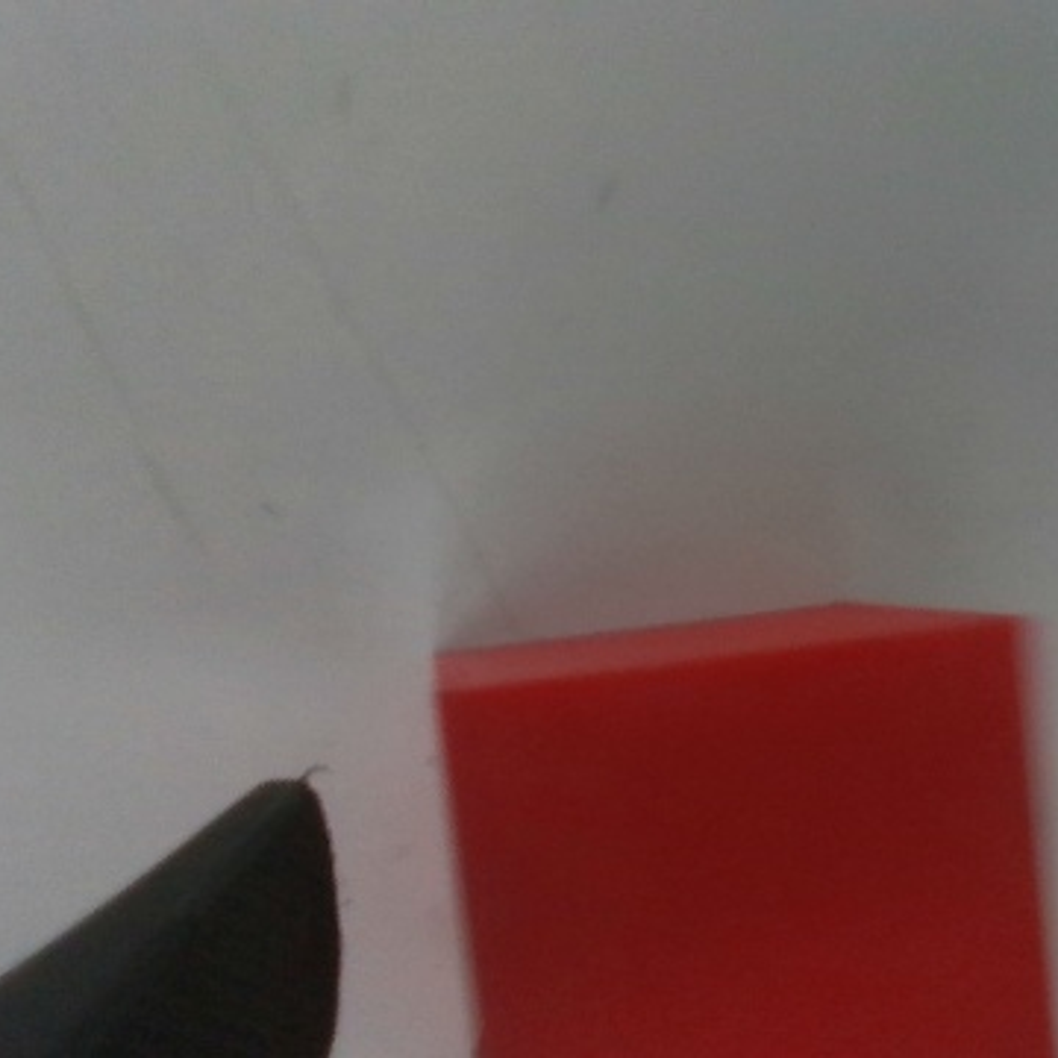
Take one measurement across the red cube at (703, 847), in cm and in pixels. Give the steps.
Real size ~ 5.4 cm
Endpoints: (460, 864), (1034, 825)
Apparent size = sqrt((1034 - 460)**2 + (864 - 825)**2) = 575 px
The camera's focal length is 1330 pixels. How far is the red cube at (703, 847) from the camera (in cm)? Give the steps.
Distance from the camera = focal length * real size / apparent size = 1330 * 5.4 / 575 = 12.5 cm
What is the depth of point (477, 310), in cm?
15.9
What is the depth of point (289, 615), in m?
0.150
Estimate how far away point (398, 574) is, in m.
0.153
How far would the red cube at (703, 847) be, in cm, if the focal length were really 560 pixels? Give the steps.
Distance from the camera = focal length * real size / apparent size = 560 * 5.4 / 575 = 5.3 cm
